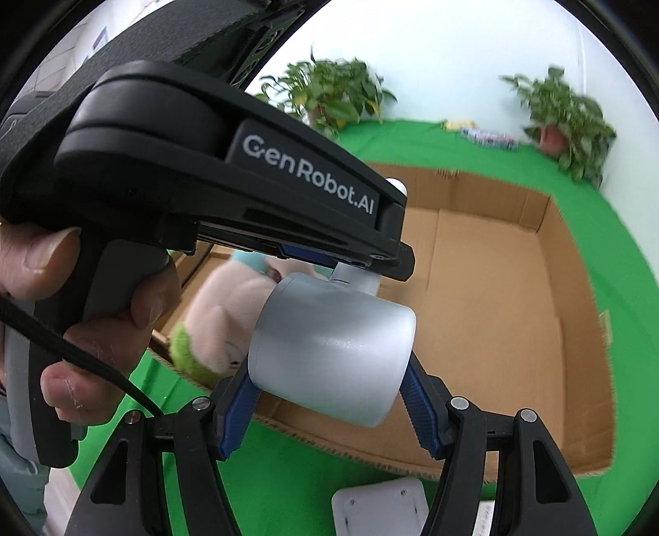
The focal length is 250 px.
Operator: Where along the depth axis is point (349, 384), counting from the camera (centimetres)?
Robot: 8.9 cm
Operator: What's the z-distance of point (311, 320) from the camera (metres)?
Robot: 0.097 m
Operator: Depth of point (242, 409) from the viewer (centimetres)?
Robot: 8.2 cm
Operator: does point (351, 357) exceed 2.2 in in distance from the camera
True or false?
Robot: True
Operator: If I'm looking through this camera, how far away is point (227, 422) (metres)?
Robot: 0.068 m
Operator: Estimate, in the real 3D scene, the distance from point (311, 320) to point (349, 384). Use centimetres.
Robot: 2.8 cm
